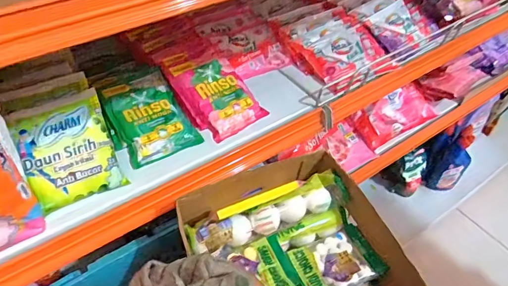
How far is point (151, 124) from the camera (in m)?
0.53
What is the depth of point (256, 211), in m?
0.45
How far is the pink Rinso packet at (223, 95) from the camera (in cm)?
56.0
